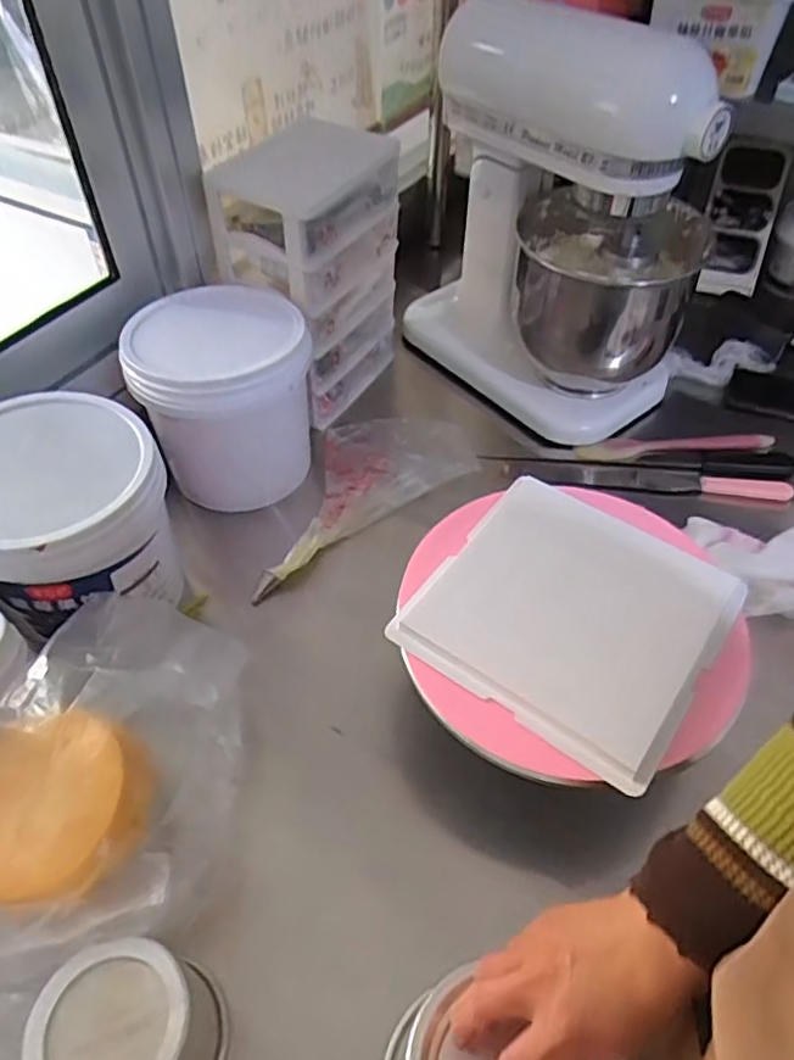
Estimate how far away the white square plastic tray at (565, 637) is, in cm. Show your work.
Opposite edges: (431, 569), (688, 718)
Actual span ≈ 24.5 cm
Span in pixels = √((688 - 431)² + (718 - 569)²) = 297 px
Focal length ≈ 710 px
Depth = focal length × actual span / span in pixels = 710 × 24.5 / 297 = 58.6 cm
